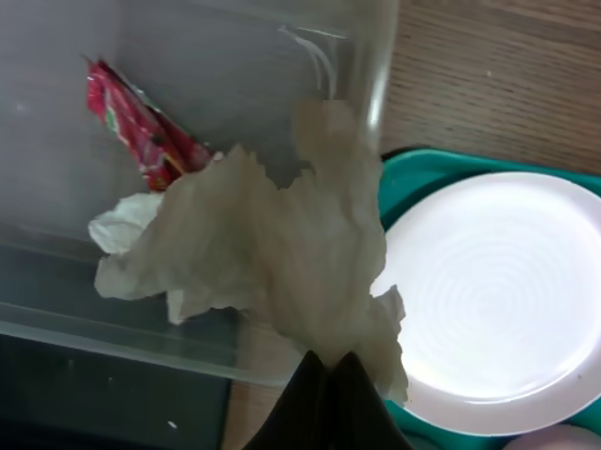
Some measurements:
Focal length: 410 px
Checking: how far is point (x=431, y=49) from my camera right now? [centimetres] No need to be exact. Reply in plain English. Relative to the camera, point (x=431, y=49) sits at a depth of 24 cm.
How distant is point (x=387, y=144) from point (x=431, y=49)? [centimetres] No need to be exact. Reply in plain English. Going straight from point (x=431, y=49) to point (x=387, y=144) covers 6 cm.
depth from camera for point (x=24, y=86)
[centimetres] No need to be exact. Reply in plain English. The depth of point (x=24, y=86) is 28 cm.
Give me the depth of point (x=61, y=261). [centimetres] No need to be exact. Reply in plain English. The range from the camera to point (x=61, y=261) is 31 cm.
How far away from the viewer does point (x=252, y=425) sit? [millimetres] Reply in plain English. The z-distance from the camera to point (x=252, y=425) is 326 mm.
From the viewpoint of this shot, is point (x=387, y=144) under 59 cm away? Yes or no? yes
